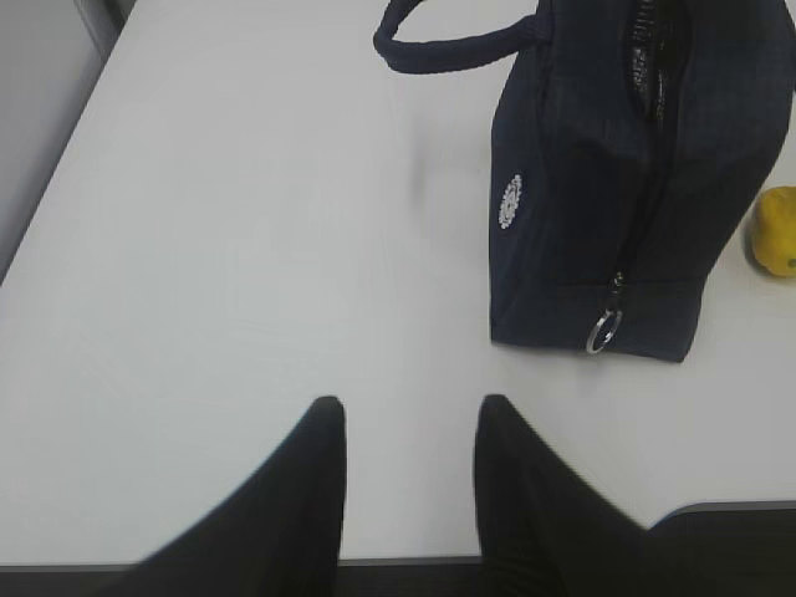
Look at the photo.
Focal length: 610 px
Relative to the jaws, the side-to-side position of the lemon is 256 mm right.
Relative to my fingers, the large dark lunch bag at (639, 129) is on my right.
In the gripper's forward direction, the gap from the tips to the lemon measures 317 mm.
To reach the small round white logo, the hand has to go right.
In the pointing direction, the distance still to close between the jaws and the small round white logo is 290 mm.
